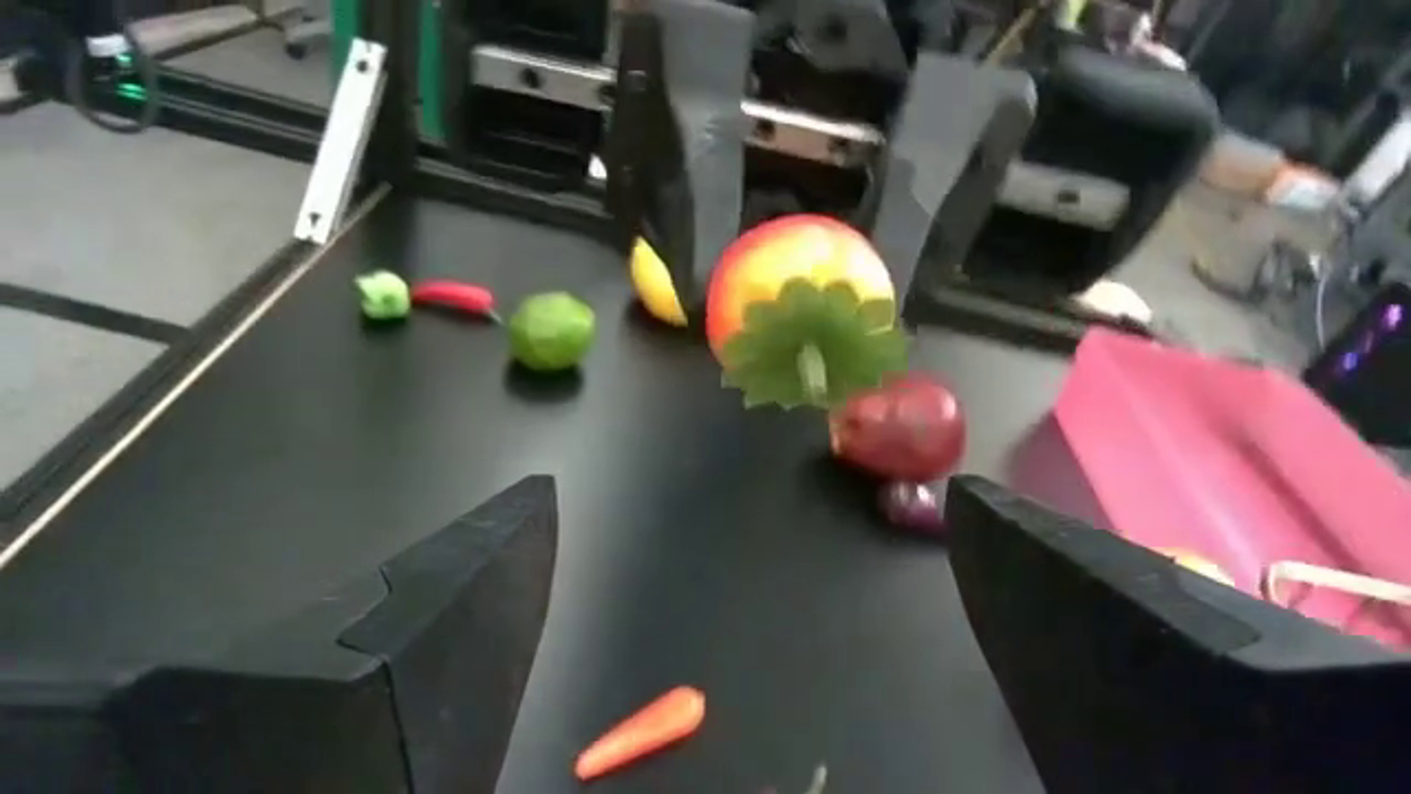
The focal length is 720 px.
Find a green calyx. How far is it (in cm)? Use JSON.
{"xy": [816, 351], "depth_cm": 11.3}
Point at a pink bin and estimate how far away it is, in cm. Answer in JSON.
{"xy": [1231, 473], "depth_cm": 55.3}
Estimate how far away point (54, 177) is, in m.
1.887
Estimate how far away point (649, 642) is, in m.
0.315
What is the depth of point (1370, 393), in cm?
261.5
